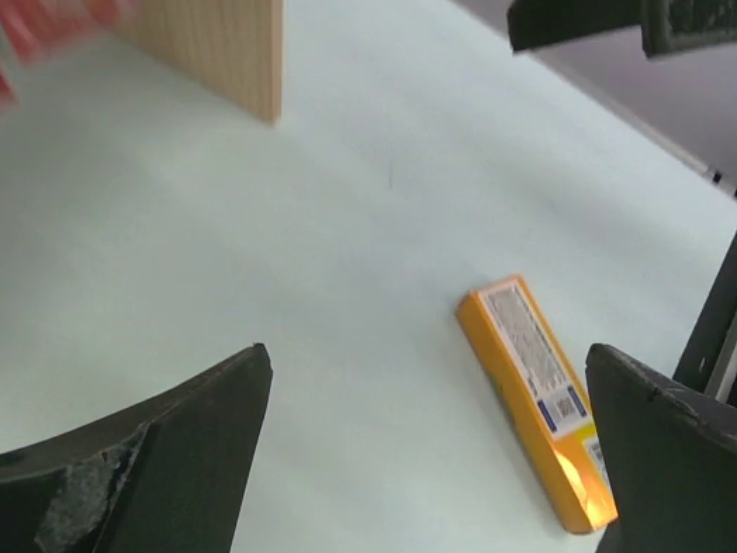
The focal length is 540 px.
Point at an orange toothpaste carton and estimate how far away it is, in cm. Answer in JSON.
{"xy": [545, 396], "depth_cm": 39.5}
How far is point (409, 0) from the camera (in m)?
0.614
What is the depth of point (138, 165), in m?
0.435
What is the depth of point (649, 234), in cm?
54.7
